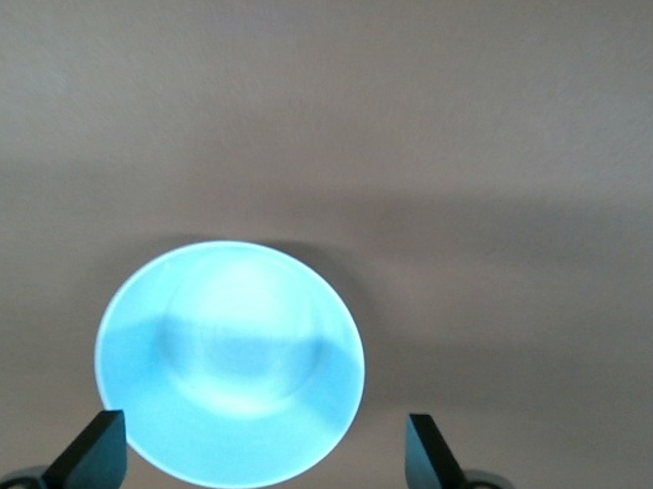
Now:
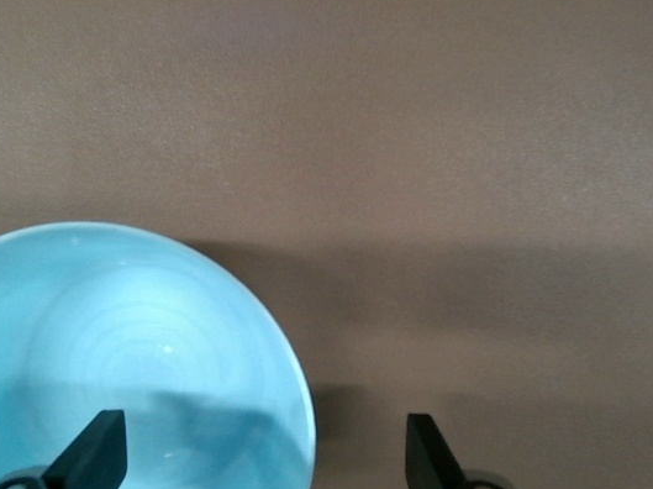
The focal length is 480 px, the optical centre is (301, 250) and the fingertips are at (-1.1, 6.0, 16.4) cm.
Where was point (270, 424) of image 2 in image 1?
[332, 348]
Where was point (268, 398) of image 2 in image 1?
[330, 331]
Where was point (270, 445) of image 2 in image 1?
[334, 362]
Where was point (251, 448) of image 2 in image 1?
[319, 364]
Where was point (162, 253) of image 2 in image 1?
[253, 252]
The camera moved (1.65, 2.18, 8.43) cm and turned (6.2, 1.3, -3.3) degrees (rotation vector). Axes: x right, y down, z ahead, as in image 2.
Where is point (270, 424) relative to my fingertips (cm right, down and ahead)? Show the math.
In image 1: (332, 348)
Lens distortion: small
Corrected for the turn = (332, 348) rotated by (-6.2, -1.3, 3.3) degrees = (314, 405)
Parallax in x = 314 − 270 = 44 px
Pixels from centre = 314 − 301 = 13 px
Depth = (focal length × move right − pixels from centre × move ahead) ÷ parallax = (480 × 1.65 − 13 × 8.43) ÷ 44 = (792 − 109.59) ÷ 44 = 682.41 ÷ 44 = 15.5 cm
Right of the camera = (x − centre x) × depth ÷ focal length = (270 − 301) × 15.5 ÷ 480 = -1.0 cm
Down from the camera = (y − centre y) × depth ÷ focal length = (424 − 250) × 15.5 ÷ 480 = 5.6 cm
From the fingertips = (right, down, depth) − fingertips = (-1.0, 5.6, 15.5) − (-1.1, 6.0, 16.4) = (0.1, -0.4, -0.9) cm
Would closing now pinch that exact spot? yes
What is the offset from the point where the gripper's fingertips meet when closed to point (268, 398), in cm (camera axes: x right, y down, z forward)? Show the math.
In image 1: (330, 331)
Lens distortion: small
Corrected for the turn = (330, 331) rotated by (-6.2, -1.3, 3.3) degrees = (313, 387)
Parallax in x = 313 − 268 = 45 px
Pixels from centre = 313 − 301 = 12 px
Depth = (focal length × move right − pixels from centre × move ahead) ÷ parallax = (480 × 1.65 − 12 × 8.43) ÷ 45 = (792 − 101.16) ÷ 45 = 690.84 ÷ 45 = 15.4 cm
Right of the camera = (x − centre x) × depth ÷ focal length = (268 − 301) × 15.4 ÷ 480 = -1.1 cm
Down from the camera = (y − centre y) × depth ÷ focal length = (398 − 250) × 15.4 ÷ 480 = 4.7 cm
From the fingertips = (right, down, depth) − fingertips = (-1.1, 4.7, 15.4) − (-1.1, 6.0, 16.4) = (0.0, -1.3, -1.0) cm
Would closing now pinch that exact spot? maybe
